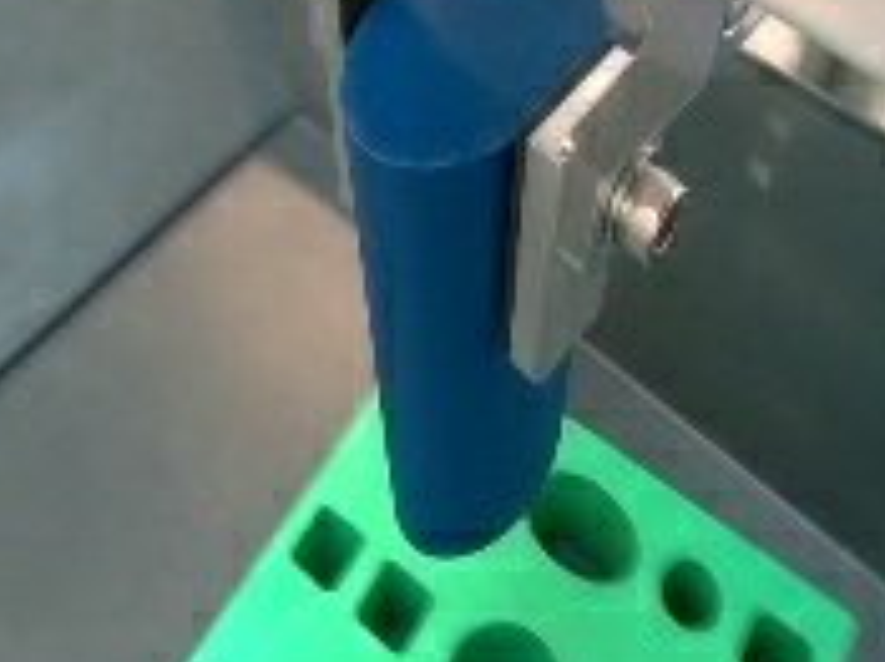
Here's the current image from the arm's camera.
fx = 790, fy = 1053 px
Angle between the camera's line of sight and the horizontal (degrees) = 49 degrees
